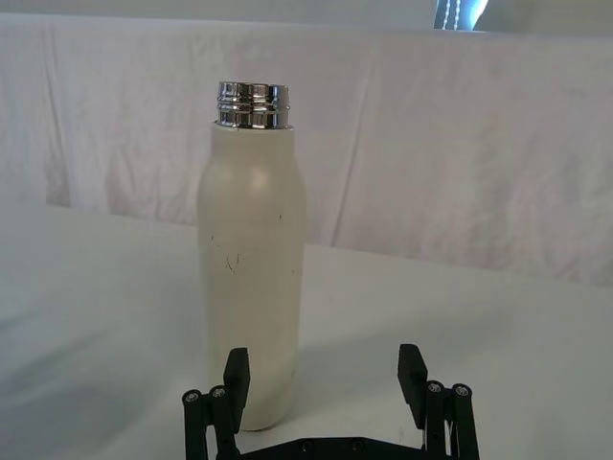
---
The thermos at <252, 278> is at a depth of 8.4 inches.
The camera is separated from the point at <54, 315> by 14.5 inches.
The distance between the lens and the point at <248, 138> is 7.6 inches.
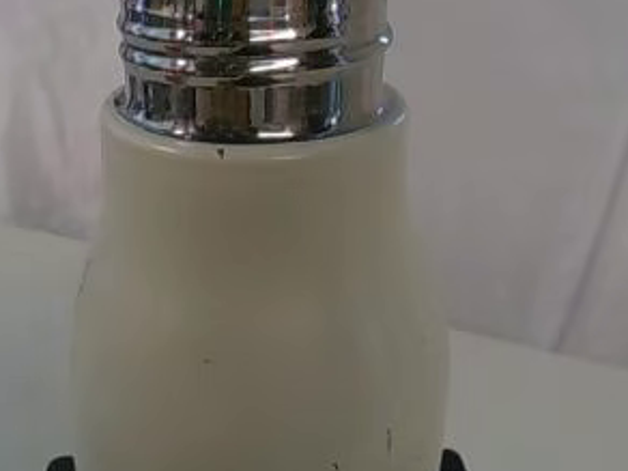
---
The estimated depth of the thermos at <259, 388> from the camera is 5.1 inches.
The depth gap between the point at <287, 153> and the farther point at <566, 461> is 11.3 inches.
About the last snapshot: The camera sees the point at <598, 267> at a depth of 20.3 inches.
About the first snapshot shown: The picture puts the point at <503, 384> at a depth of 12.6 inches.
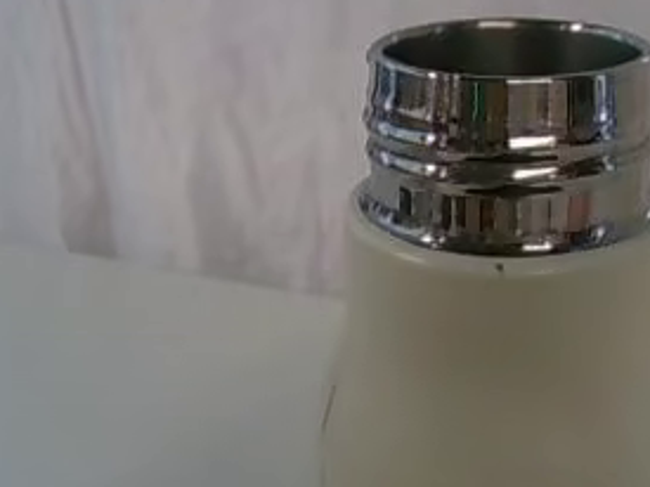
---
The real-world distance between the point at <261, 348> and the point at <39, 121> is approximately 13.2 inches.
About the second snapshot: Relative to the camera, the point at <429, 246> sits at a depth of 21.6 inches.
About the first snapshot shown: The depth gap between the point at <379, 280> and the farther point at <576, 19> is 6.7 inches.
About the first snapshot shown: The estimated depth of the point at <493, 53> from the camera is 19.4 inches.
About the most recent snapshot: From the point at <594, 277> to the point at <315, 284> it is 22.2 inches.
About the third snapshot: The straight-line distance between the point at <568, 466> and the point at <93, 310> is 20.5 inches.
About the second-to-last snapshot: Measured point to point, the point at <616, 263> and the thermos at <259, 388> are 16.6 inches apart.
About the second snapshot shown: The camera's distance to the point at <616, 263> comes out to 20.1 inches.
